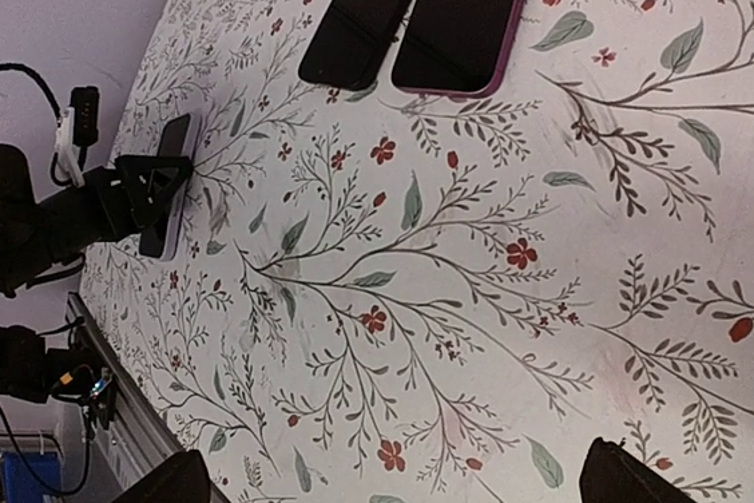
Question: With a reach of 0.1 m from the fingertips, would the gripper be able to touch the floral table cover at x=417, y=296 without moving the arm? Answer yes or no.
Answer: No.

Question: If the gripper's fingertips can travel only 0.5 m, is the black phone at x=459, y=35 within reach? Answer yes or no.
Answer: Yes.

